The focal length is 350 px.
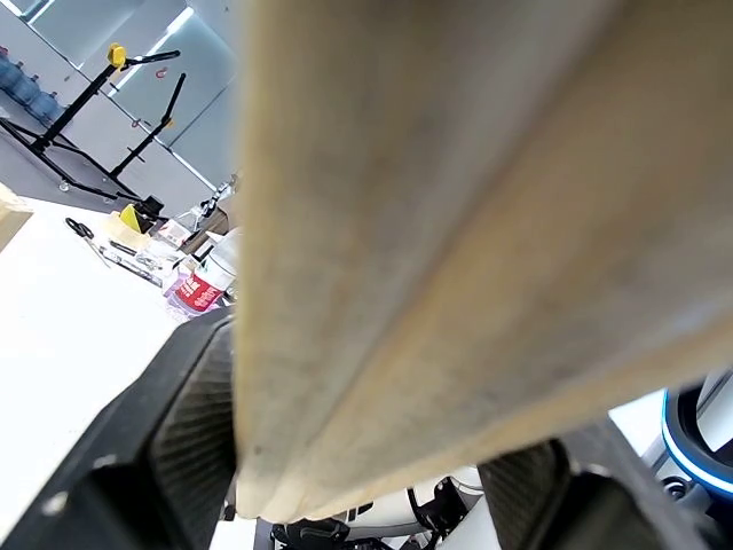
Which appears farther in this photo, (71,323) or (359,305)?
(71,323)

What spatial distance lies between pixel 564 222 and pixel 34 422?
0.51 metres

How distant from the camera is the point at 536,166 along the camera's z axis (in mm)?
36

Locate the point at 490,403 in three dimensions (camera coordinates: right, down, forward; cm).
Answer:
(1.6, 1.5, 4.6)

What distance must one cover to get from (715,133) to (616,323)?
0.02 meters

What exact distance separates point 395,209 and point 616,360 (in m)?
0.03

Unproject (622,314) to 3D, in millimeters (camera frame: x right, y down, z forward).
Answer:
(27, 2, 37)

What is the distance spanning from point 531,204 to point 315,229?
0.075 feet

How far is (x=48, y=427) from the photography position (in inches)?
14.26

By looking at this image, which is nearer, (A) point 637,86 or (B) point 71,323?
(A) point 637,86

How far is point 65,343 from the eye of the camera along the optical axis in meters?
0.49

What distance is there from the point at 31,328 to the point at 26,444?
0.20m

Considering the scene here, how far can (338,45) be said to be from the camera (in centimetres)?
3.9

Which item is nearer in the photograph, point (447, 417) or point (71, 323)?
point (447, 417)

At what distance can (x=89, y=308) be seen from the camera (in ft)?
1.98

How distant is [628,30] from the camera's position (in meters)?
0.03

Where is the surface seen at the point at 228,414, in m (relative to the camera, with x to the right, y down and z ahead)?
(-0.026, 0.022, 0.063)

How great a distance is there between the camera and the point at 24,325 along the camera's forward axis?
0.45 m

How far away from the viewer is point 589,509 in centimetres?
4.8

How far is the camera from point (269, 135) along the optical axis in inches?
1.65

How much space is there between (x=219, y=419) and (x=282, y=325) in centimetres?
3.2
